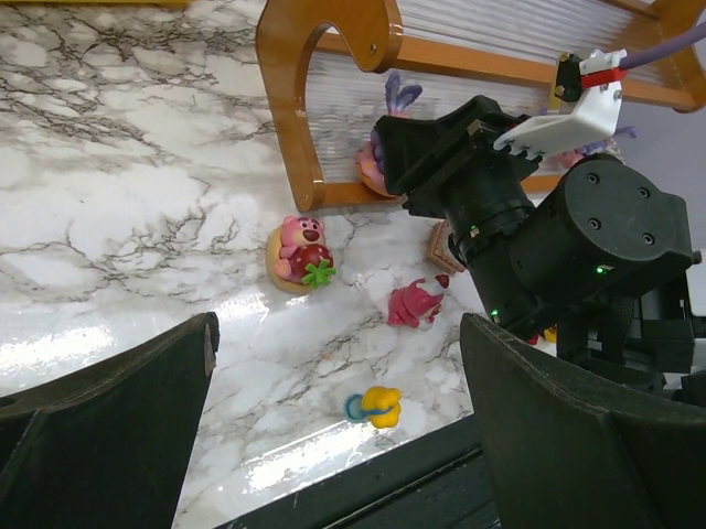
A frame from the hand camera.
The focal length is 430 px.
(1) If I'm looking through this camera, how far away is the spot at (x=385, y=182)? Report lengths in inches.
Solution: 13.6 in
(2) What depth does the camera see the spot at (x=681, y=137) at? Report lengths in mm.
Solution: 693 mm
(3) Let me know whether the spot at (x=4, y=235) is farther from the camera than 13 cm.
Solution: Yes
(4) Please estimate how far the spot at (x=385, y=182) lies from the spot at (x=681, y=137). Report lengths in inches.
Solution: 24.8 in
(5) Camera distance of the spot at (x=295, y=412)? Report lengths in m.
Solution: 0.339 m
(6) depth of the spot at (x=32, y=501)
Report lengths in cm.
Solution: 6.6 cm
